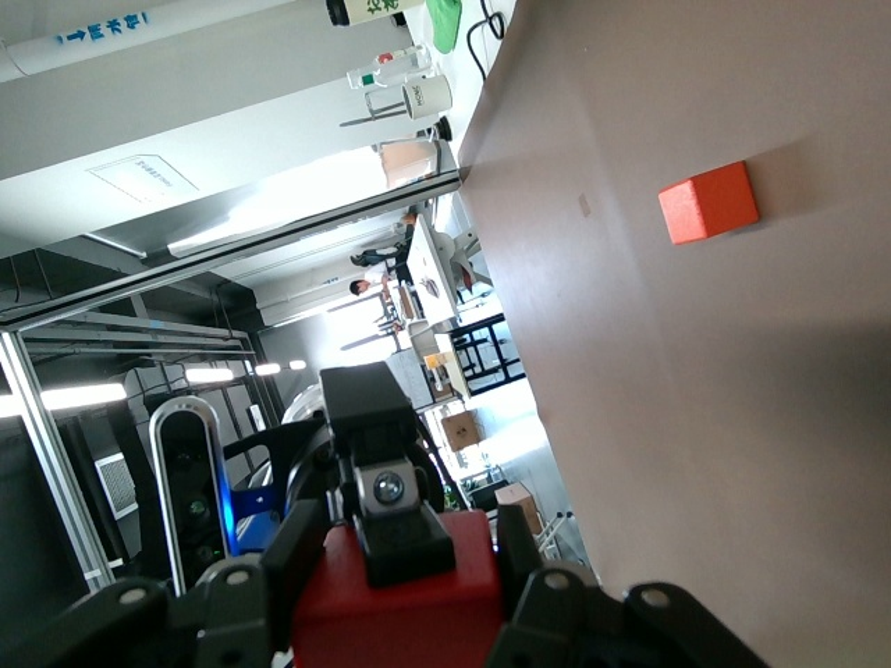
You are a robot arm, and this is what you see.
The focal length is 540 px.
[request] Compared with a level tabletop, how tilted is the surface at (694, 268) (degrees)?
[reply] 0 degrees.
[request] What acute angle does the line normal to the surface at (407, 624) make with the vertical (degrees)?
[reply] 86 degrees.
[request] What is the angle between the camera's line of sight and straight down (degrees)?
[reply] 84 degrees.
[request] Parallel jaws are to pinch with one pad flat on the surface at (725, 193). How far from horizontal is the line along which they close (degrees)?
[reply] 0 degrees.
